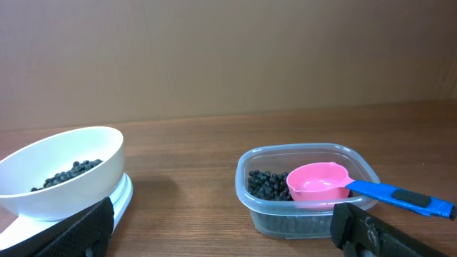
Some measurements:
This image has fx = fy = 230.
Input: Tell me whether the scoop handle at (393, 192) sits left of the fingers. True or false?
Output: false
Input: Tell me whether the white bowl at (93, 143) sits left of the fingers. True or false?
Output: true
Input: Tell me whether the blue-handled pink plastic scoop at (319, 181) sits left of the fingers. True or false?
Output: false
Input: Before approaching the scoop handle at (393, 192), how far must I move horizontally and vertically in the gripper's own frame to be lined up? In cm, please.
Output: right 15.1 cm, then down 6.9 cm
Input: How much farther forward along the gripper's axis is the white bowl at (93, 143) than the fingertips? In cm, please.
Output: 27.5 cm
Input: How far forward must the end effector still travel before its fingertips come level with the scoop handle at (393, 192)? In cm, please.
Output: 9.5 cm
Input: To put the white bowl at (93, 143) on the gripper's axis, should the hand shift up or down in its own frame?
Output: down
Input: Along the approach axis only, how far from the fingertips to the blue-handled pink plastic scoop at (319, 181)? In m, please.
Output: 0.169 m
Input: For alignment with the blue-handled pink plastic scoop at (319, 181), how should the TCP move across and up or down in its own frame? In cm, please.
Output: right 11.8 cm, then down 11.3 cm
